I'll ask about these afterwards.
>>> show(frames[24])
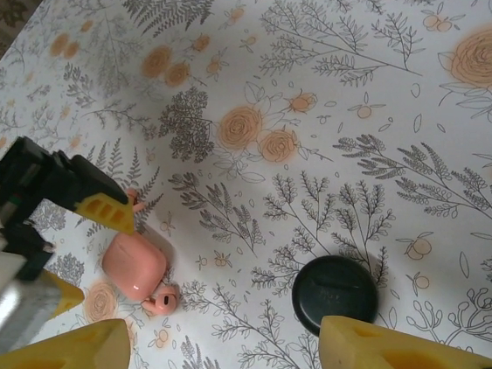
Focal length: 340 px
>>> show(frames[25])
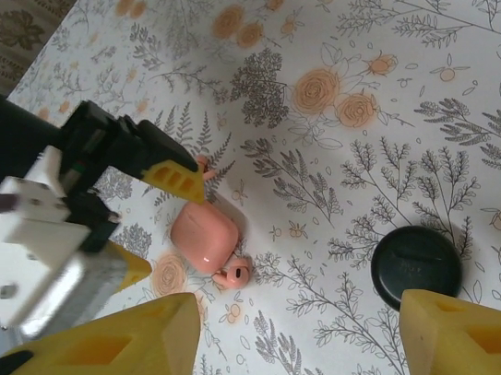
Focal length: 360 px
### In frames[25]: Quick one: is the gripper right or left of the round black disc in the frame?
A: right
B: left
B

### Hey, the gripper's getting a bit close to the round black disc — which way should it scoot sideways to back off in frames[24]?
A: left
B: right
A

